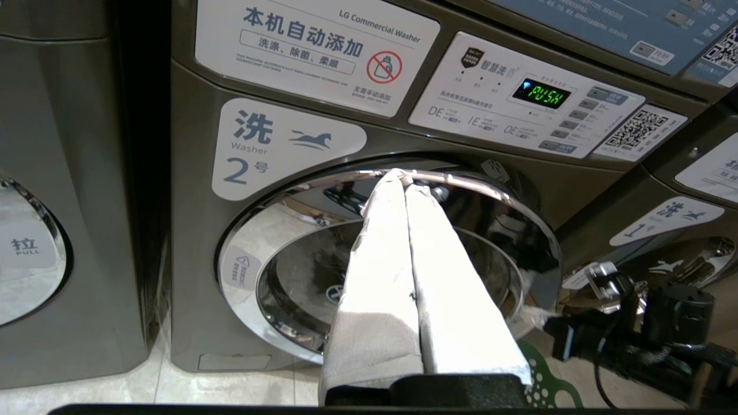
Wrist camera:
The spot at pixel (676, 95) appears at a camera distance of 45.1 centimeters.
A string stretched from the spot at pixel (97, 79) to the spot at pixel (676, 95) would measure 64.8 centimeters.
The actual distance between the spot at pixel (188, 328) and the spot at pixel (180, 266) is close to 23.1 centimeters.
